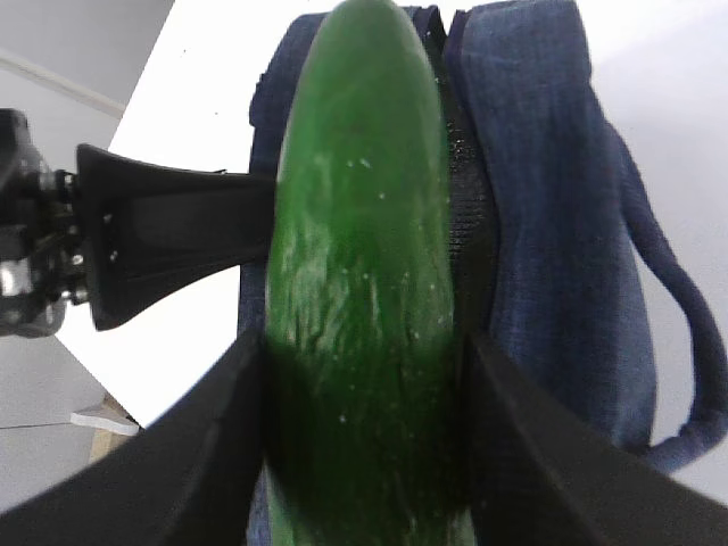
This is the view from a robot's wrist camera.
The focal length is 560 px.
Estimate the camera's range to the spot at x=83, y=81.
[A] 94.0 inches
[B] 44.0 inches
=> [B] 44.0 inches
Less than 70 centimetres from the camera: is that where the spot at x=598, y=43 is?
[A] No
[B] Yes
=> [B] Yes
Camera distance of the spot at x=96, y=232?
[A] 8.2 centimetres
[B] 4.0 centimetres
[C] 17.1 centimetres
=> [C] 17.1 centimetres
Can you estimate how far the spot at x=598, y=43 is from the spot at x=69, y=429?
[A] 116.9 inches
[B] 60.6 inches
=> [B] 60.6 inches
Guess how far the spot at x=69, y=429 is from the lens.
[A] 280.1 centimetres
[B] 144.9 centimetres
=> [B] 144.9 centimetres
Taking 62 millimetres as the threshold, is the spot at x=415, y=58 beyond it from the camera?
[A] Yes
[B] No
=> [A] Yes
